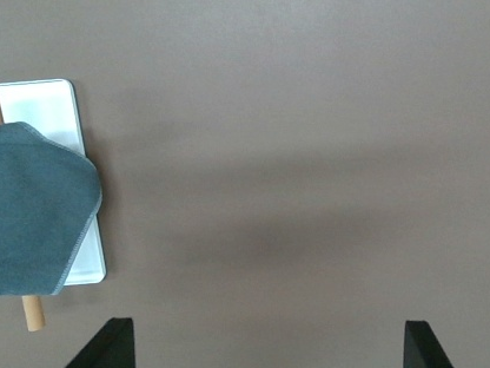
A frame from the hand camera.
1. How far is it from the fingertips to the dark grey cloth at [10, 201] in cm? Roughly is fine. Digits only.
36
